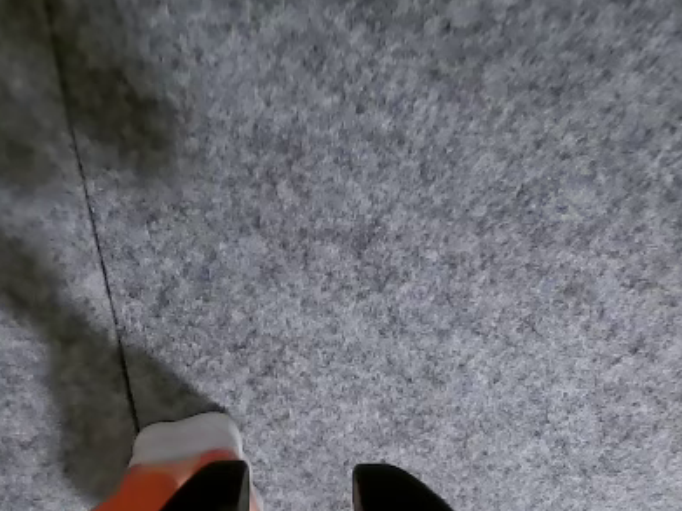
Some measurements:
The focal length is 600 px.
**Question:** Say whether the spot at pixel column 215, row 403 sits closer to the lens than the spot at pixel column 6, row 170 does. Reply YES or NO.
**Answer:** NO

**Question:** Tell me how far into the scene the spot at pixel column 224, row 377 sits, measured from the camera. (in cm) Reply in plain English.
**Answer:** 21.4 cm or so.

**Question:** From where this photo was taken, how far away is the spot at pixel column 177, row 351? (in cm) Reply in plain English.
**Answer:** Approximately 20.9 cm.

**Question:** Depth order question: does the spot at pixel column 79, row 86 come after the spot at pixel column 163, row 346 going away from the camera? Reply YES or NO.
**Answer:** NO

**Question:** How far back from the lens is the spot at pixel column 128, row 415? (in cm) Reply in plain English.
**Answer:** I'd say 21.6 cm.

